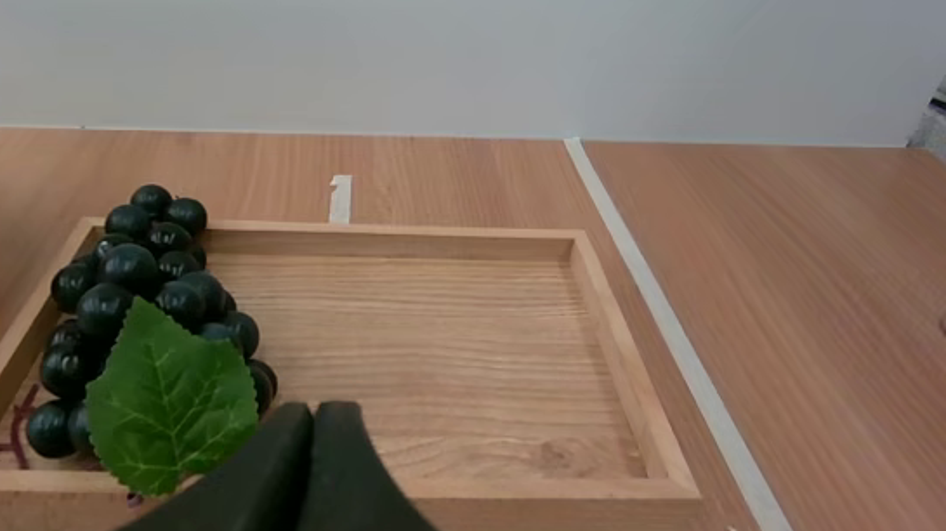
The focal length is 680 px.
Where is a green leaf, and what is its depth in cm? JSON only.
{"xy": [172, 398], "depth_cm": 21.9}
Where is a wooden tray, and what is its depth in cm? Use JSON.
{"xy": [481, 344], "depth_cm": 30.3}
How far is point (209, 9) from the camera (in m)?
0.432
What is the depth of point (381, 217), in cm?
39.9
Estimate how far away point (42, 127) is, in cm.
47.6
